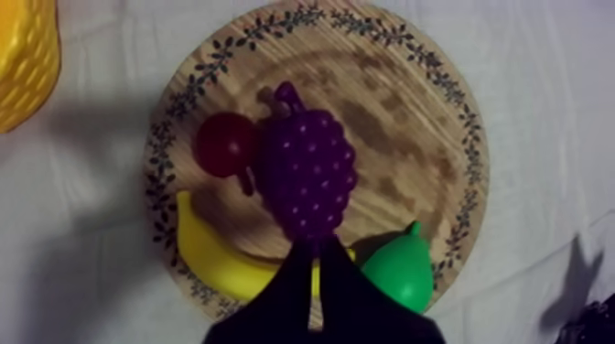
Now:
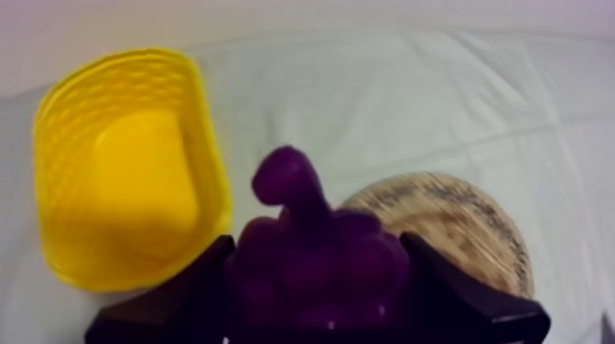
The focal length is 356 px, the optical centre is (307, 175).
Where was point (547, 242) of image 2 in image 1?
[513, 124]
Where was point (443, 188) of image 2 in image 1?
[363, 20]
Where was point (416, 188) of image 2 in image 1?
[322, 17]
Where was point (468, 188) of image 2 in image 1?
[401, 27]
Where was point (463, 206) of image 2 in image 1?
[392, 48]
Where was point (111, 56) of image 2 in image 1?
out of view
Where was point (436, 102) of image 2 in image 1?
out of view
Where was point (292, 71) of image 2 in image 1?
out of view
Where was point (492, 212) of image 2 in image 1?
[436, 65]
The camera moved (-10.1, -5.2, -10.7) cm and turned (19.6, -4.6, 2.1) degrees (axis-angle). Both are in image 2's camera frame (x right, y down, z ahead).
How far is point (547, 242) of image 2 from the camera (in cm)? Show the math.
Same point in image 1: (513, 124)
Lens distortion: too large to triangulate
Depth: about 43.9 cm
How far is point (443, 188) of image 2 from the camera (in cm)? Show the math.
Same point in image 1: (363, 20)
Lens distortion: too large to triangulate
Depth: about 43.0 cm
